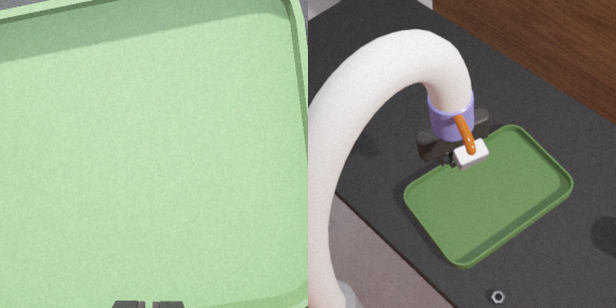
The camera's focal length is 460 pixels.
distance the surface at (106, 177) and the tray seen at (69, 164) ~2.4 cm
If I'm looking through this camera, how far away is the tray seen at (69, 164)? ~28.0 cm
How far is the surface at (198, 19) from where the picture was taken? ~25.7 cm
In this picture, how far from the camera is the surface at (60, 269)? ~29.3 cm
what is distance of the surface at (275, 46) to the camera ~25.5 cm
